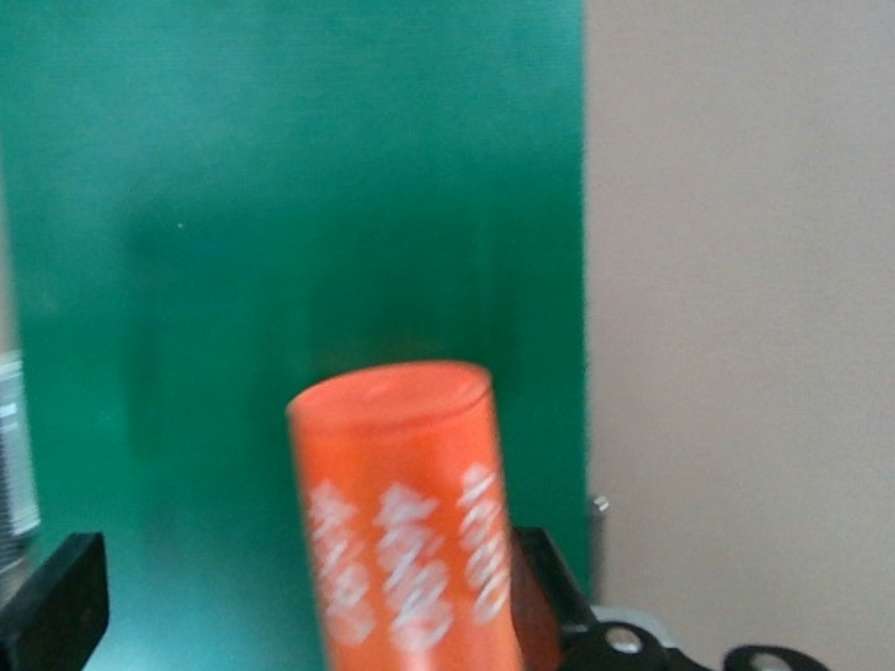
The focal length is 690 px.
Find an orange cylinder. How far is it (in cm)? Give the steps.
Pixel: (404, 527)
Opposite edges: (311, 551), (508, 526)
Size in pixels = sqrt((508 - 311)**2 + (551 - 526)**2) = 199 px
Real size ~ 4.7 cm
Distance = focal length * real size / size in pixels = 690 * 4.7 / 199 = 16.3 cm
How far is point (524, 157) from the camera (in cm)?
17.7
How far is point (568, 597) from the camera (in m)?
0.12
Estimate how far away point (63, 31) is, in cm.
16.2
